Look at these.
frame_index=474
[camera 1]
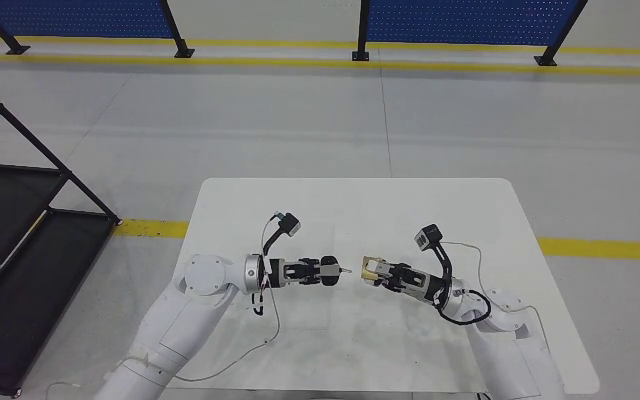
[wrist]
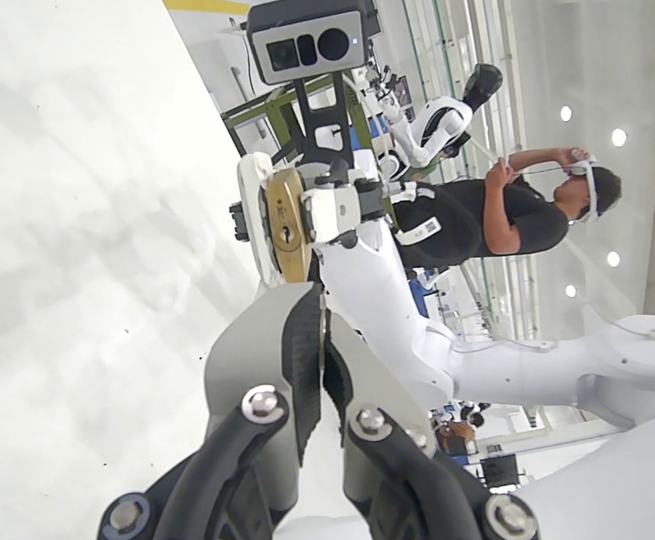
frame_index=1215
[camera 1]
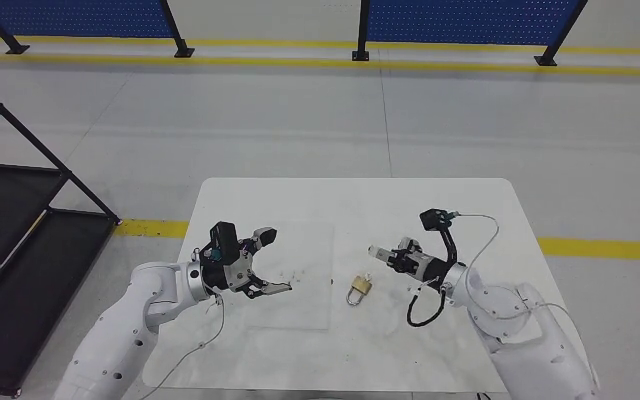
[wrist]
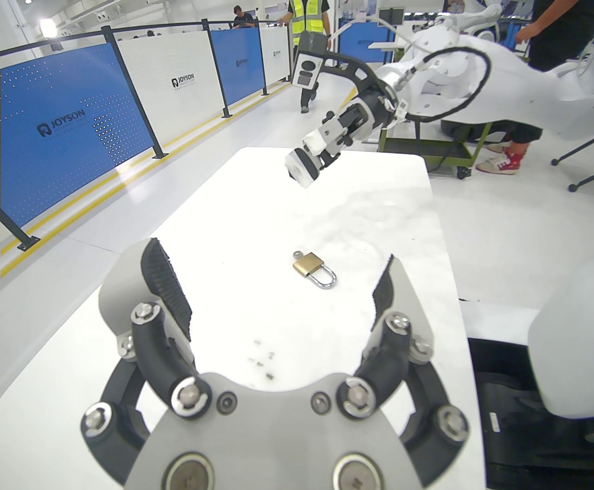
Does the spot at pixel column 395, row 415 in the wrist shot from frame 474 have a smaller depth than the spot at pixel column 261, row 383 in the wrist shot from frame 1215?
Yes.

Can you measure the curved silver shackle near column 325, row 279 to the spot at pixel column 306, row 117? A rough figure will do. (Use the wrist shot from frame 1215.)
323cm.

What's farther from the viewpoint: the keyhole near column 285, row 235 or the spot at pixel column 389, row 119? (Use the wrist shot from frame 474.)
The spot at pixel column 389, row 119.

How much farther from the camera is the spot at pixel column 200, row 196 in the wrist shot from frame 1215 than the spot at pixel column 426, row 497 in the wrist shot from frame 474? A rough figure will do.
51cm.

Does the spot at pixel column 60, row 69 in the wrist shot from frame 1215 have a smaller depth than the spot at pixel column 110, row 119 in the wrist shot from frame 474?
No.

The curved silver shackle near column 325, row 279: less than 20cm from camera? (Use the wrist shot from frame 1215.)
No.

